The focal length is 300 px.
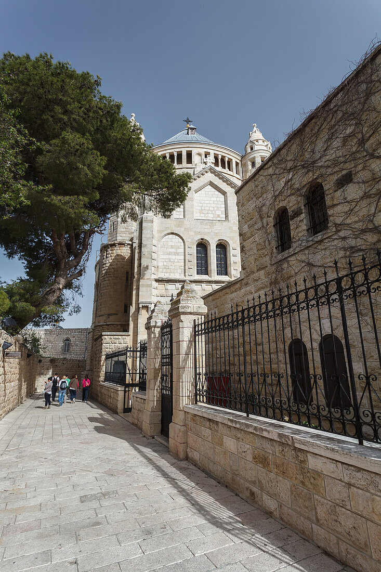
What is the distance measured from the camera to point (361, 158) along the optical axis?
5.54 metres

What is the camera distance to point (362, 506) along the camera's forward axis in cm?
235

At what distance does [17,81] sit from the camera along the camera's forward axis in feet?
36.1

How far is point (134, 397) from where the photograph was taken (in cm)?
906

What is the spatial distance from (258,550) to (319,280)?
4.95m

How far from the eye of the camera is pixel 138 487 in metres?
4.30

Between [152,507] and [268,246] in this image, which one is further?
[268,246]

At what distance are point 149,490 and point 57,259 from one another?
11501mm

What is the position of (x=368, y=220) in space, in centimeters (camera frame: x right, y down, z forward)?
(311, -114, 531)

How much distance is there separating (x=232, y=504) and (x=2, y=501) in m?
2.99

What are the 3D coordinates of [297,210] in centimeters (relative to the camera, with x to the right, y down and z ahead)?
(252, -177, 715)

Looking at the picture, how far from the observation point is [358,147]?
5621mm

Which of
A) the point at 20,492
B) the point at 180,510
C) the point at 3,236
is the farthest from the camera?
the point at 3,236

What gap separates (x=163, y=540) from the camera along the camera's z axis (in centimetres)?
294

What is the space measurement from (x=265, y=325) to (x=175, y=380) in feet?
8.71

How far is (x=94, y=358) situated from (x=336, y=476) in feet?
61.9

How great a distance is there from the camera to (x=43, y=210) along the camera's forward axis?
11.4m

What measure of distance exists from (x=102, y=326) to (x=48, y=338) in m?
18.3

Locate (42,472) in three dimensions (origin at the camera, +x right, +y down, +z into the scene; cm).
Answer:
(-247, 312, 505)

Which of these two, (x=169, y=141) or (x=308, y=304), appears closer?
(x=308, y=304)

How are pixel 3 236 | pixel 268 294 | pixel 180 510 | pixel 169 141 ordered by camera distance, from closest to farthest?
pixel 180 510, pixel 268 294, pixel 3 236, pixel 169 141

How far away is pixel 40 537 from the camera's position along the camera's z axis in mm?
3051

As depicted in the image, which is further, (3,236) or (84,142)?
(3,236)
